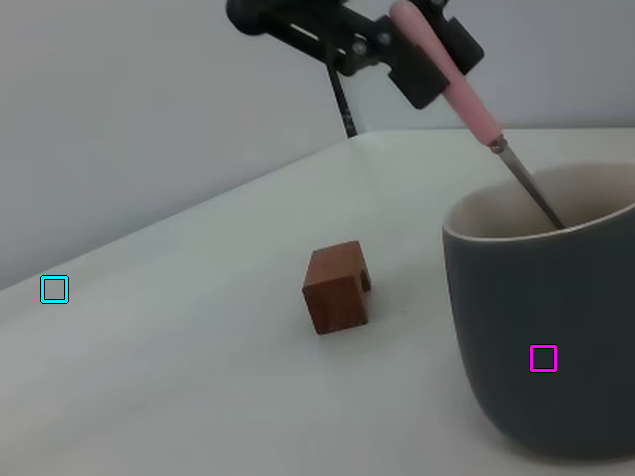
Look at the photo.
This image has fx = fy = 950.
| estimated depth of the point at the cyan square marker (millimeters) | 800 |
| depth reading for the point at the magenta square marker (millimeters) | 340 |
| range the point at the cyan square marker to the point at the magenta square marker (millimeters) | 548 |
